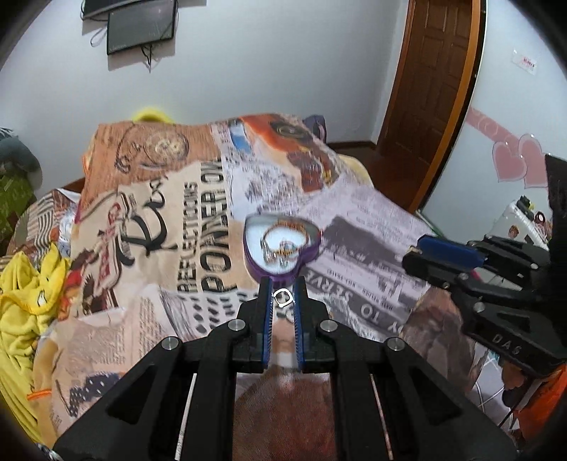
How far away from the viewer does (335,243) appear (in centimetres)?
30.1

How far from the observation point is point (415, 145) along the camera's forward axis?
1.581 meters

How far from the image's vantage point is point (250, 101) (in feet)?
4.128

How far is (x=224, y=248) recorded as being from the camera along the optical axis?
0.270 m

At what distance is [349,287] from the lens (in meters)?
0.242

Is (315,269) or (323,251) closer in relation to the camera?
(315,269)

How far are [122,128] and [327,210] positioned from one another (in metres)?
0.594

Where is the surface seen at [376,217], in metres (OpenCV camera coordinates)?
(0.156, -0.018, 0.345)

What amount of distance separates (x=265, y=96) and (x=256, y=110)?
114 mm

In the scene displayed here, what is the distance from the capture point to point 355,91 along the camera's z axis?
154.0 cm

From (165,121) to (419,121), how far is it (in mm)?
1946

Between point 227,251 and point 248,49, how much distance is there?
1.339 meters

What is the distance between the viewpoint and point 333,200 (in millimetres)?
372

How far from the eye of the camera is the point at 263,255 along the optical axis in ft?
0.823

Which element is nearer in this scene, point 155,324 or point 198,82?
point 155,324

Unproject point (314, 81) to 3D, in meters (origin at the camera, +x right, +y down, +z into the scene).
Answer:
(0.222, -1.090, 1.334)

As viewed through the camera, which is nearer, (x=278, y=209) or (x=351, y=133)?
(x=278, y=209)

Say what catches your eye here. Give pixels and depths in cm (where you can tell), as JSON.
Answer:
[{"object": "small silver ring", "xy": [283, 297]}, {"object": "purple heart-shaped jewelry box", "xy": [281, 244], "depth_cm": 26.8}, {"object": "wooden door", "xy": [436, 88], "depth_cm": 117.0}]
